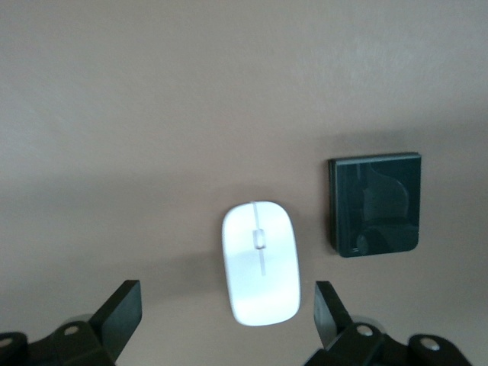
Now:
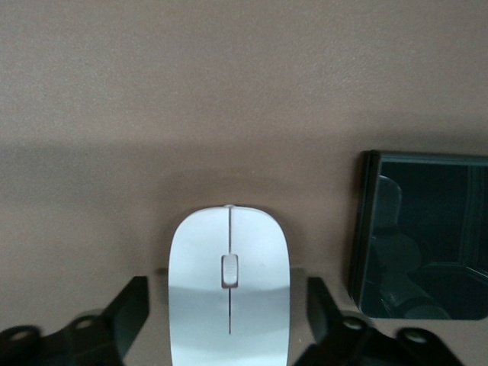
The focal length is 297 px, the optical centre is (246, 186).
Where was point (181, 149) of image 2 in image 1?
[220, 173]
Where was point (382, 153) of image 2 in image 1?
[337, 160]
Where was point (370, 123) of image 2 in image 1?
[328, 142]
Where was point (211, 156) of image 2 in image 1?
[238, 174]
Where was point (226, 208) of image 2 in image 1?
[251, 203]
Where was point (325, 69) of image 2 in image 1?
[297, 115]
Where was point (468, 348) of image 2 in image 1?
[412, 270]
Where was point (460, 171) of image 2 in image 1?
[383, 163]
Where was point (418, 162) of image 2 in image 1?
[358, 161]
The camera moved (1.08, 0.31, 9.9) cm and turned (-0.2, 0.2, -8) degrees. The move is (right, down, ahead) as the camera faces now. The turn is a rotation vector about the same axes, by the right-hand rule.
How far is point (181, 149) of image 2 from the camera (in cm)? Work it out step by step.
Same point in image 1: (220, 173)
Lens distortion: small
With the camera's turn undone = (220, 173) rotated by (0.2, -0.2, 8) degrees = (221, 168)
Shift in x = 221 - 181 = 40 px
Pixels from centre = 221 - 246 = -25 px
Depth = (focal length × move right - pixels from centre × move ahead) / shift = (297 × 1.08 - (-25) × 9.9) / 40 = (320.76 - (-247.5)) / 40 = 568.26 / 40 = 14.2 cm
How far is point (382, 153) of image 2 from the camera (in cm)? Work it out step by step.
Same point in image 1: (337, 160)
Lens distortion: small
With the camera's turn undone = (337, 160) rotated by (0.2, -0.2, 8) degrees = (339, 172)
Shift in x = 339 - 382 = -43 px
Pixels from centre = 339 - 246 = 93 px
Depth = (focal length × move right - pixels from centre × move ahead) / shift = (297 × 1.08 - 93 × 9.9) / (-43) = (320.76 - 920.7) / (-43) = -599.94 / (-43) = 14.0 cm
